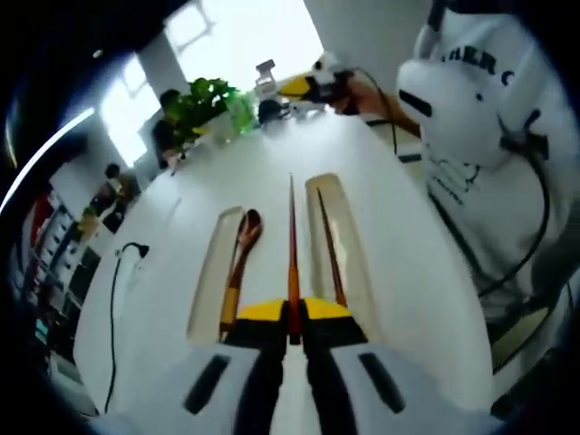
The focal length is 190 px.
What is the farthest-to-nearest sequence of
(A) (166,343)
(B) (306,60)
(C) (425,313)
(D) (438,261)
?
(B) (306,60), (A) (166,343), (D) (438,261), (C) (425,313)

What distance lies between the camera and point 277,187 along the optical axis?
1.149 ft

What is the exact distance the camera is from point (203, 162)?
0.693 m

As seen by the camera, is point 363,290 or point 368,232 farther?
point 368,232

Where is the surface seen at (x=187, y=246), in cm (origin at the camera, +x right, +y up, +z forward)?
(-20.9, -6.1, 32.0)

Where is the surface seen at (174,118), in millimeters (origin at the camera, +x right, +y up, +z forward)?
(-614, 492, 723)

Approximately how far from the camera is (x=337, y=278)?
18.4 centimetres

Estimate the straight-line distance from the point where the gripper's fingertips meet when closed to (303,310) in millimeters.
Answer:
28

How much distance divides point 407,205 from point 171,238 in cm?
45.8

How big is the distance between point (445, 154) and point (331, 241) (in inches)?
7.26

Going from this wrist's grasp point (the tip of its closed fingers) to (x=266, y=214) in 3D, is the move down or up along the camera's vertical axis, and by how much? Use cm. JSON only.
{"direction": "up", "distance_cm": 5.2}

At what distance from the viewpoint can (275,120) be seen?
0.735m

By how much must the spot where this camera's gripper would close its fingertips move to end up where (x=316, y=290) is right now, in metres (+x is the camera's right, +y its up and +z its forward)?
(0.024, -0.027, 0.061)

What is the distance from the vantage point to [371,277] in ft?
0.569

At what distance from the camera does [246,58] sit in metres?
1.689

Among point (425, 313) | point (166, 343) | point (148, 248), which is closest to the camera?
point (425, 313)

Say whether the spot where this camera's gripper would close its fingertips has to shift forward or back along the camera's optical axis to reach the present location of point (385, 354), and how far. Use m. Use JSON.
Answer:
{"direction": "back", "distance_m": 0.073}

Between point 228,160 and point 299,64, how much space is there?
203.8 cm

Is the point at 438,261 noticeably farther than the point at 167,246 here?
No

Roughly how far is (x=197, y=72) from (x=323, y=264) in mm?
2866

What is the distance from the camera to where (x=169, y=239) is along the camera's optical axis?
366mm

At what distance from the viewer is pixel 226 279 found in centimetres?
23.4

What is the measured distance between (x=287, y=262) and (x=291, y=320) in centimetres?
12.3

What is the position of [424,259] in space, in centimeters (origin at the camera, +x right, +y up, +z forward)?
(13.5, -4.6, 16.1)

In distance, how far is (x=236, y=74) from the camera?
1845 mm

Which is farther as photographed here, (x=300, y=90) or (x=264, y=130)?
(x=264, y=130)

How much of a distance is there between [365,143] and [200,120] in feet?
2.526
